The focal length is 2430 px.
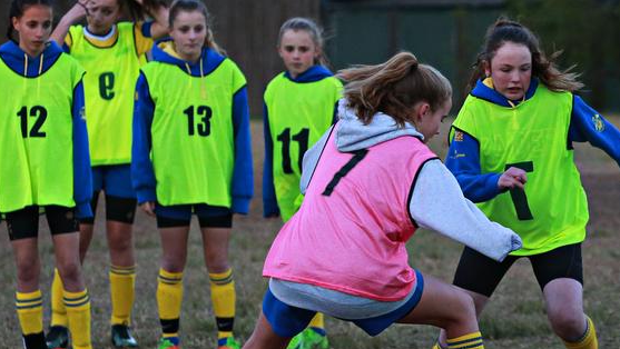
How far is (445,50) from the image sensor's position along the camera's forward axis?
2002 inches

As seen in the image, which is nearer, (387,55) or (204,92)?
(204,92)

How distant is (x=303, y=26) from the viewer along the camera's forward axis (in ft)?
45.0

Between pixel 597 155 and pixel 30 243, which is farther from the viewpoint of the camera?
pixel 597 155

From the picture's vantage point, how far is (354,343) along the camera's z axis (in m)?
13.7

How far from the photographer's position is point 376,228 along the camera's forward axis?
845 centimetres

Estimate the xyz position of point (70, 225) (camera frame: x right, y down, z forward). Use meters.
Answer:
(-1.19, 0.25, 12.07)

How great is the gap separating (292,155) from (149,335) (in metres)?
1.58

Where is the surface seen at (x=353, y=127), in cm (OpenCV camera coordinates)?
(16, -17, 873)

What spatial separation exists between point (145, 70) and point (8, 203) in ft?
4.77

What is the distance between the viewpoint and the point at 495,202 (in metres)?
10.8

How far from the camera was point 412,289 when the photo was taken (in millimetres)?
8679

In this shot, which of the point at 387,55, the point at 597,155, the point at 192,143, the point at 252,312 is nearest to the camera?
the point at 192,143

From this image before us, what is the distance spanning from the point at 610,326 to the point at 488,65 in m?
3.86

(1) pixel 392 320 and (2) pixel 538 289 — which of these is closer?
(1) pixel 392 320

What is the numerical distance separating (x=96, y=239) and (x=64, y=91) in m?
10.3

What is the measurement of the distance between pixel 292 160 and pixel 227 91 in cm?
78

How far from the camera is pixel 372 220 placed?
845cm

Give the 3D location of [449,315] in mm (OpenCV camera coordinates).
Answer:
(508, 515, 8866)

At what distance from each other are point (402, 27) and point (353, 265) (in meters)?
42.5

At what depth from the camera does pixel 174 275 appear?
13.2 meters

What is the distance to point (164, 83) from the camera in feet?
42.2

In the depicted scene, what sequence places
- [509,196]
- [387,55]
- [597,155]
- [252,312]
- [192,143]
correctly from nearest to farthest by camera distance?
[509,196] < [192,143] < [252,312] < [597,155] < [387,55]
